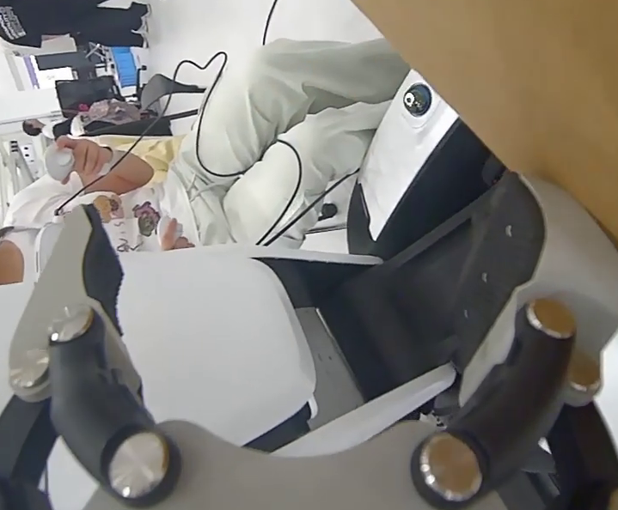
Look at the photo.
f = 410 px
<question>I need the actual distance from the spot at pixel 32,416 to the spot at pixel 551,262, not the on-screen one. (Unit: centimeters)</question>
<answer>The vector from the spot at pixel 32,416 to the spot at pixel 551,262 has a length of 10.0 cm.</answer>
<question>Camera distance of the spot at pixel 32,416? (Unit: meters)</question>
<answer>The spot at pixel 32,416 is at a depth of 0.076 m.</answer>
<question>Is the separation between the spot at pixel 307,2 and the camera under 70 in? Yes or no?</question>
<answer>yes</answer>
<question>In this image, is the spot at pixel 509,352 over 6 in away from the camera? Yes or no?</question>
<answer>no</answer>
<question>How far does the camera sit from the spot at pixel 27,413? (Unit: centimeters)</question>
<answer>In camera coordinates, the spot at pixel 27,413 has a depth of 7.7 cm.</answer>
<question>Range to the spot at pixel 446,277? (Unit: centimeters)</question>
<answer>In camera coordinates, the spot at pixel 446,277 has a depth of 63.3 cm.</answer>
